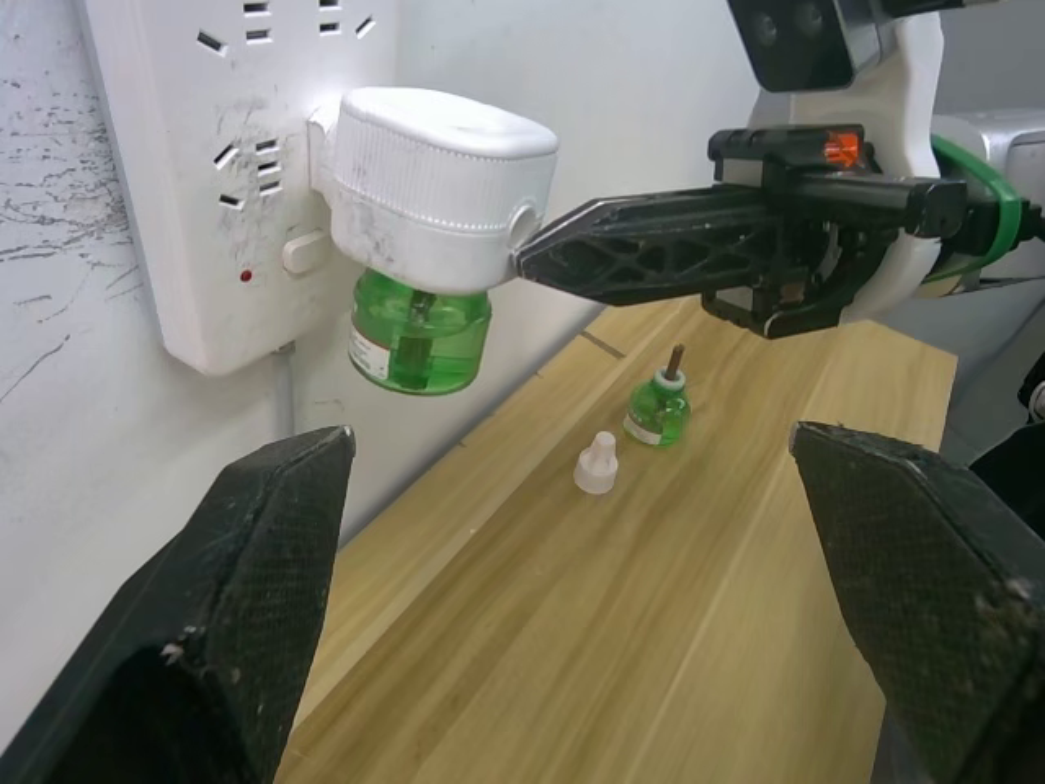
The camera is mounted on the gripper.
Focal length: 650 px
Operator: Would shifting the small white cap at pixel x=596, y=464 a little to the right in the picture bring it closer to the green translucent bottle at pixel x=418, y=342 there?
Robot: No.
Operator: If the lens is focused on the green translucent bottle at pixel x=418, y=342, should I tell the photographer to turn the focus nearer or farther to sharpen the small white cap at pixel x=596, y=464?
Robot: Farther.
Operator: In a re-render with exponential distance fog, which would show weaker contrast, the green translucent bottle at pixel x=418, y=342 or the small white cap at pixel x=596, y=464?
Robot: The small white cap.
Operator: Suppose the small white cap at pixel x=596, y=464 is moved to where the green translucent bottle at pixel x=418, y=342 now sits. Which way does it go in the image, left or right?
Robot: Left.
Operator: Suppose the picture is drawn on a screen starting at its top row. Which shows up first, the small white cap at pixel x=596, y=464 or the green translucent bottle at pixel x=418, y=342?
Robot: The green translucent bottle.
